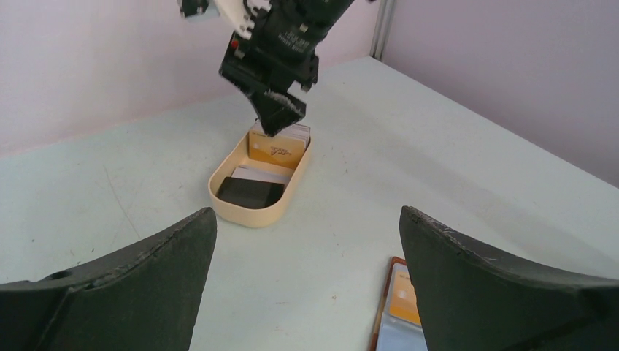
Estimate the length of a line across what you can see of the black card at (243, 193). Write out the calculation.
Real size ≈ 8.4 cm
Edges: (219, 190), (279, 198)
Size in the image = √((279 - 219)² + (198 - 190)²) = 61 px
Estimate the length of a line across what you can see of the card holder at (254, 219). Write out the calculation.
Real size ≈ 11.2 cm
Edges: (225, 159), (294, 192)
Size in the image = √((294 - 225)² + (192 - 159)²) = 76 px
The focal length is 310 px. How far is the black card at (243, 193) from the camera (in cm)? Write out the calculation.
Depth = focal length × real size / size in the image = 310 × 8.4 / 61 = 42.7 cm
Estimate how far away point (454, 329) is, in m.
0.09
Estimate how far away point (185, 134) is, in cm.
53.8
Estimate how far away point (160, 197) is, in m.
0.43
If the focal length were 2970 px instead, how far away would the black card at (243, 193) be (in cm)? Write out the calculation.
Depth = focal length × real size / size in the image = 2970 × 8.4 / 61 = 409.0 cm
